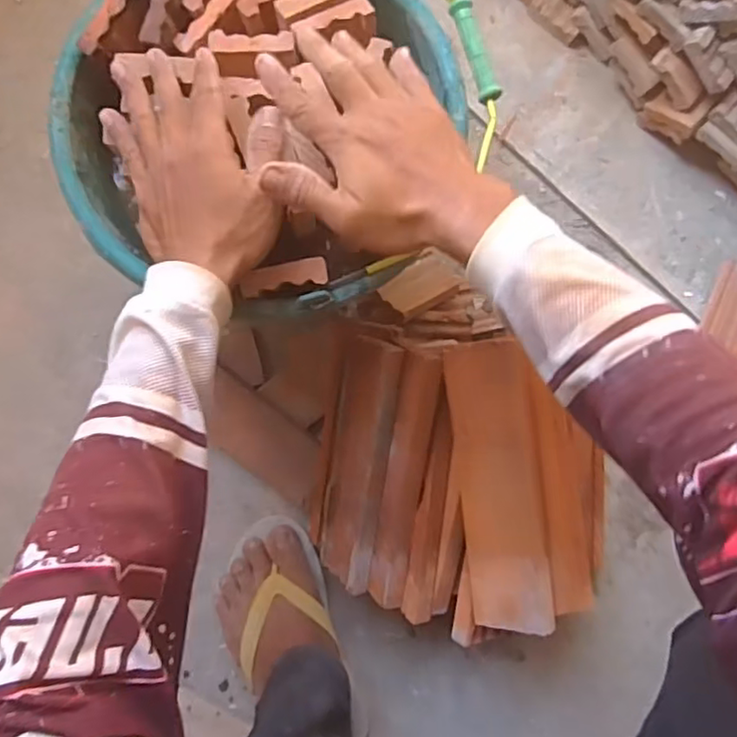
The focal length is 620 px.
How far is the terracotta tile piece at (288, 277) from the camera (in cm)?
45.1
